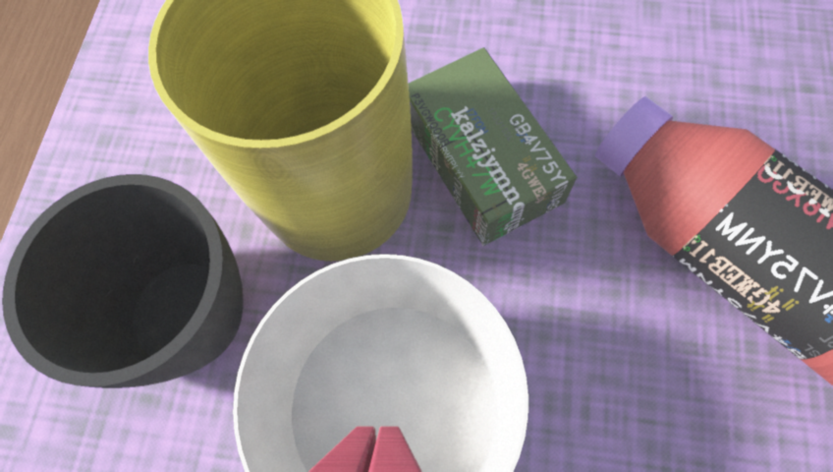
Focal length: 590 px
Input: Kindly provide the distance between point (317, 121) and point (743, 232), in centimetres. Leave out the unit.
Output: 17.7
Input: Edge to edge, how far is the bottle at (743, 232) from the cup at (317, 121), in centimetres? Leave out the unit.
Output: 7.4
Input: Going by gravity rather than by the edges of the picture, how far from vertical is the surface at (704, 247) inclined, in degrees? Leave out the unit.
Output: 22
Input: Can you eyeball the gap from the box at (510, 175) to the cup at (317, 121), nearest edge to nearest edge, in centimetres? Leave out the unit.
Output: 0.8
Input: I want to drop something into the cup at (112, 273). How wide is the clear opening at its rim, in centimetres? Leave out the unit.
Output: 6.4
